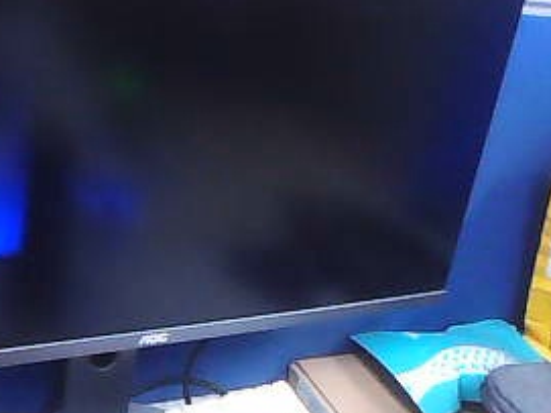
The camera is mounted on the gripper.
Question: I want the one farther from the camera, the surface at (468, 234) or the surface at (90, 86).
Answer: surface at (468, 234)

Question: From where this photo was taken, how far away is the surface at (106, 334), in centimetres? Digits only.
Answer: 74.0

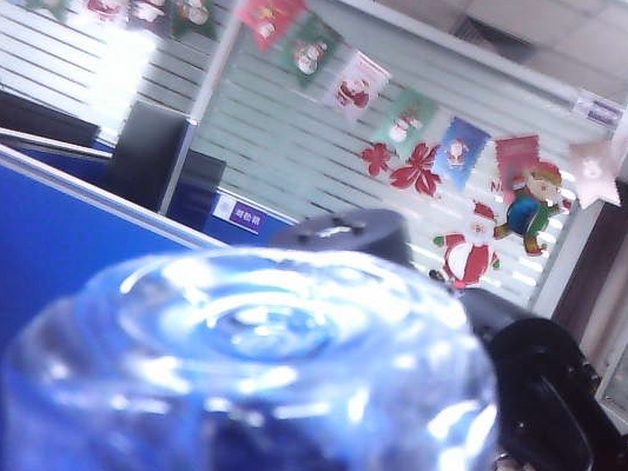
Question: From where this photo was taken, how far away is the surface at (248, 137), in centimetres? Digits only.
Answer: 191.7

